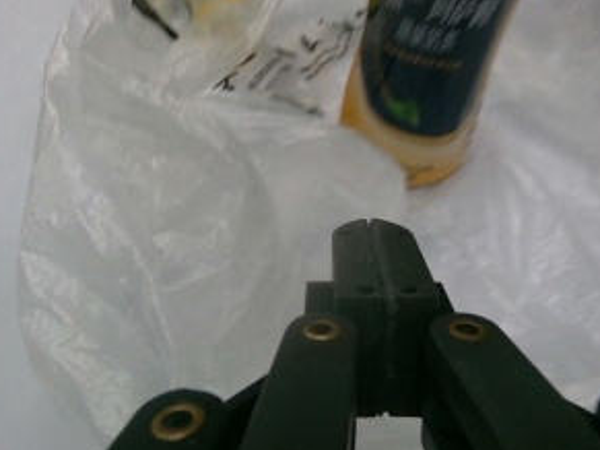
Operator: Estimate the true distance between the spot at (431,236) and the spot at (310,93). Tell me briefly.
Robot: Around 102 mm, point to point.
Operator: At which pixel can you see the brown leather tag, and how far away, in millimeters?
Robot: This photo doesn't show any brown leather tag.
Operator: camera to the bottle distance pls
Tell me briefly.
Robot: 159 mm.
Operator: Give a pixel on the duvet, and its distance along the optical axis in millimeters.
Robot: I'd need a view that shows the duvet, and this one doesn't.
